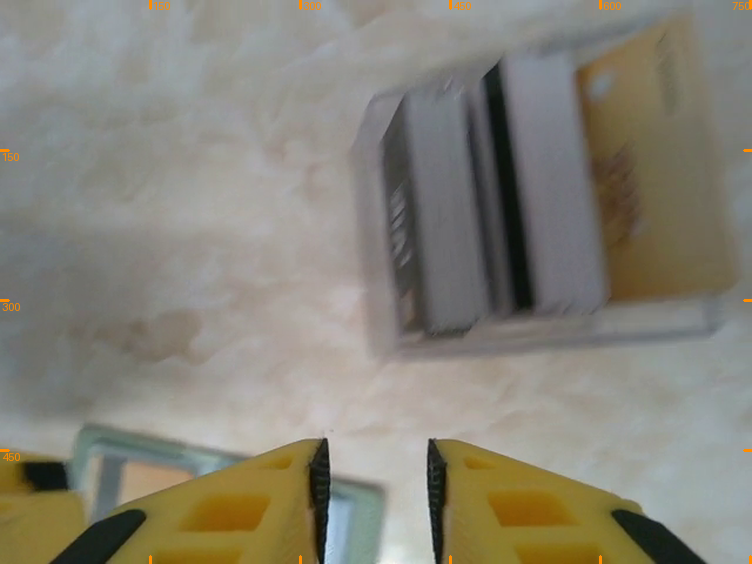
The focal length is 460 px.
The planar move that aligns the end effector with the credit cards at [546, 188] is 54mm to the right and 37mm up.
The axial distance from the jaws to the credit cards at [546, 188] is 77mm.
